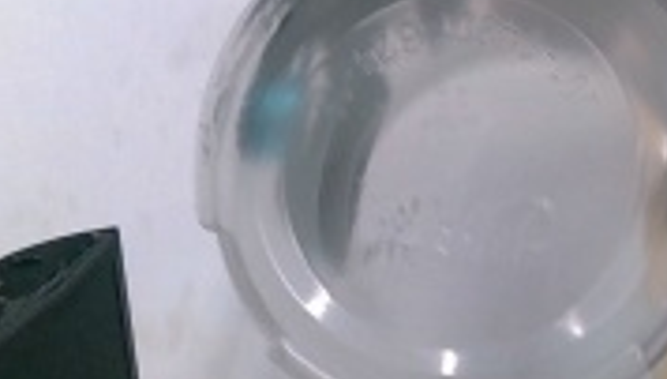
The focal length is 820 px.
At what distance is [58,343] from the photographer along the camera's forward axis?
8.3cm

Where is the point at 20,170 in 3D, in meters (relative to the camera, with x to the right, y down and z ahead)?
(-0.138, -0.008, 0.380)

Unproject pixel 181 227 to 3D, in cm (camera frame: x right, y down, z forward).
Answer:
(-6.2, 1.6, 34.6)

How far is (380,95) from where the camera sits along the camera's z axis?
0.434 ft

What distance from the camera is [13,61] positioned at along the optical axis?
0.455 metres

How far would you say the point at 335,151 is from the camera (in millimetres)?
138

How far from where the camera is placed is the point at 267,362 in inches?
11.34

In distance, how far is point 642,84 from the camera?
12.5cm

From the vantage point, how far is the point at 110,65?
44.8 centimetres

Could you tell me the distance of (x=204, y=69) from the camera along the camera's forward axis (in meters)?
0.443

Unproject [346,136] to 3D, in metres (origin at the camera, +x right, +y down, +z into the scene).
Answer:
(0.003, -0.009, 0.138)

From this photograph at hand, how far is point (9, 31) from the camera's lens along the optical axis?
0.478m

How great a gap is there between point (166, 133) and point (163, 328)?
0.124 meters
